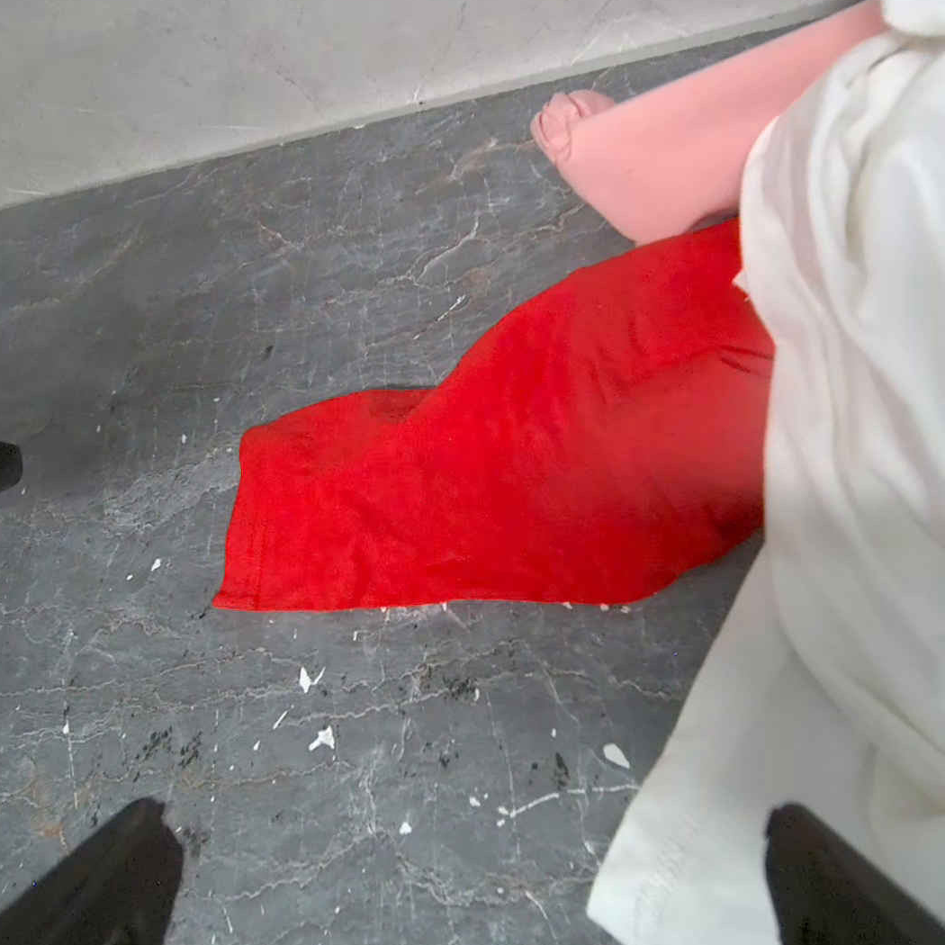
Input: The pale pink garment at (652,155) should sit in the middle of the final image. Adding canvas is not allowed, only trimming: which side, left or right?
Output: Left.
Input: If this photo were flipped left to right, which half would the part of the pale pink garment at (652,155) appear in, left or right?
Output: Left.
